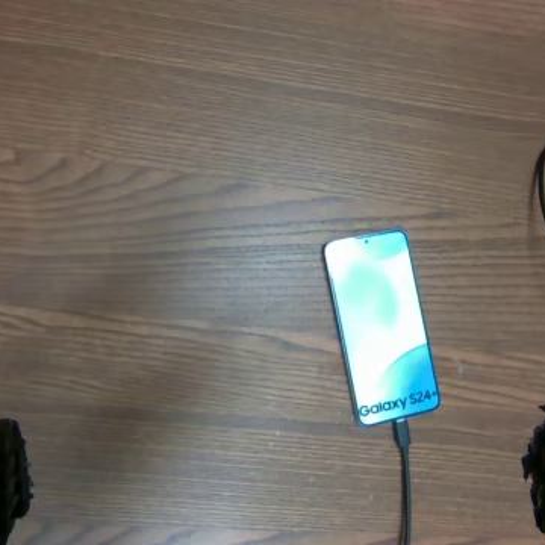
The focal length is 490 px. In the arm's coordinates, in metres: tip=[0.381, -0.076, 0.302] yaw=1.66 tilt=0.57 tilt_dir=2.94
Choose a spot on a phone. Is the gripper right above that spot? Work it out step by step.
Phone: at (392, 380)
Where the gripper would land: (193, 346)
Gap right in the image ≈ 0.166 m
Gap up in the image ≈ -0.029 m
Image right, in the arm's axes = (cos(yaw), sin(yaw)) = (cos(1.66), sin(1.66)) = (-0.089, 0.996)
Image up, in the arm's axes = (-sin(yaw), cos(yaw)) = (-0.996, -0.089)
Move = gap right × image right + gap up × image up = 0.166 × (-0.089, 0.996) + (-0.029) × (-0.996, -0.089) = (0.014, 0.168) m
Target = tip + move = (0.381, -0.076) + (0.014, 0.168) = (0.395, 0.092) m
Length of the move = √(0.014² + 0.168²) = 0.169 m
Lined up (within 0.02 m)? 0.169 ≥ 0.02, so no
